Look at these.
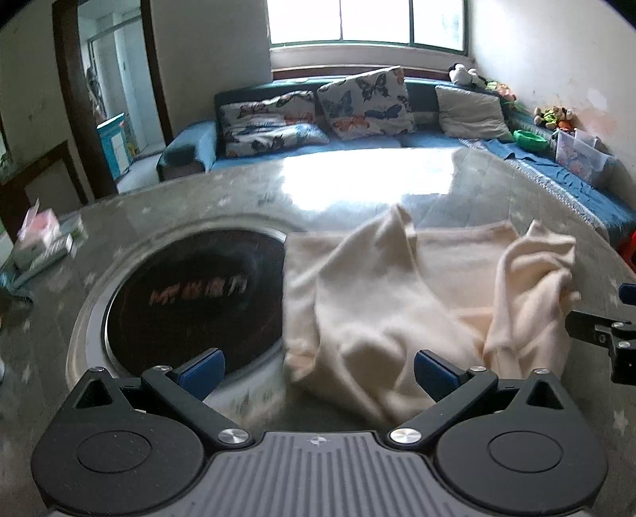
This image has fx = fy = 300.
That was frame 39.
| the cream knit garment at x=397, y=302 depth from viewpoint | 25 cm |
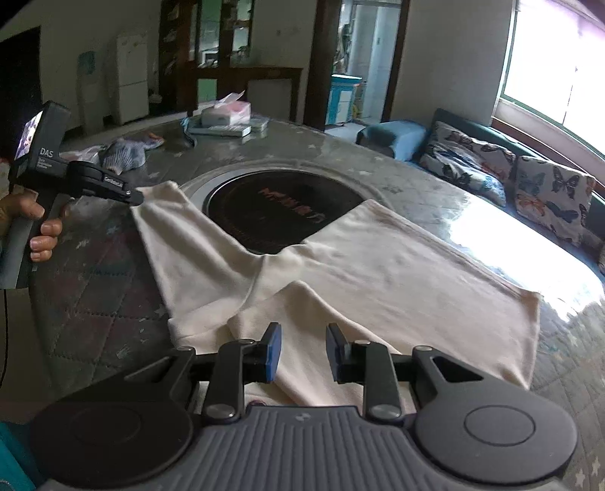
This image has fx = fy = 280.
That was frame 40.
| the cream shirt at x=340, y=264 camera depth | 29 cm |
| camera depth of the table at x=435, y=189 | 49 cm |
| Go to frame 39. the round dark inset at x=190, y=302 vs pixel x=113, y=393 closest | pixel x=113, y=393 |
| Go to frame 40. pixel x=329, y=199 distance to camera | 41 cm |
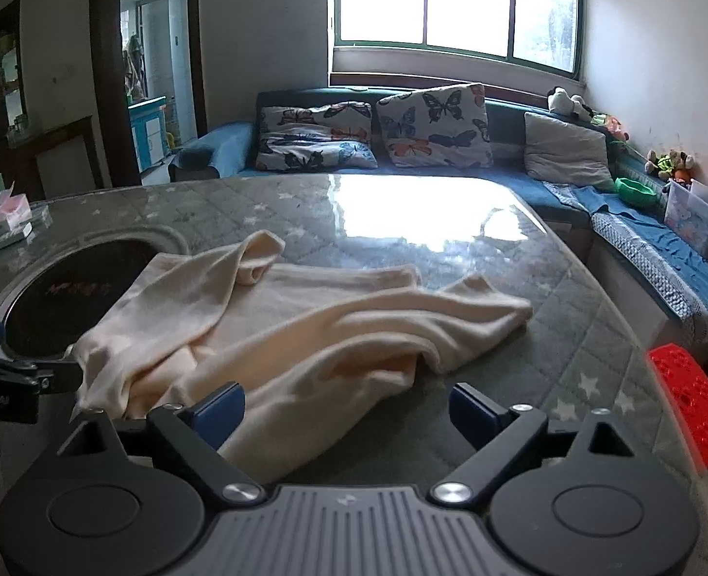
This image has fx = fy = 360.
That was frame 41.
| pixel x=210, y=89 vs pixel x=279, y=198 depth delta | 136 cm |
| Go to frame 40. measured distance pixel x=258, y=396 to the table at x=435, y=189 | 49 cm |
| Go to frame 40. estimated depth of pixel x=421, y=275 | 29 cm |
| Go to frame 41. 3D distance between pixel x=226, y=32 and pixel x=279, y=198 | 192 cm |
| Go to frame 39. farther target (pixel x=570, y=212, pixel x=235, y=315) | pixel x=570, y=212 |
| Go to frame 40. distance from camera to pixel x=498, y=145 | 142 cm |
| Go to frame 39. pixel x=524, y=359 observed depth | 18 cm |
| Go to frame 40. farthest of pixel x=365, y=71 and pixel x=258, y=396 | pixel x=365, y=71 |
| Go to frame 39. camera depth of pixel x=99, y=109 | 251 cm |
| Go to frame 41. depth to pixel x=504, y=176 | 174 cm |
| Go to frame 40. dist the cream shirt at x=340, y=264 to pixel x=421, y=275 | 9 cm |
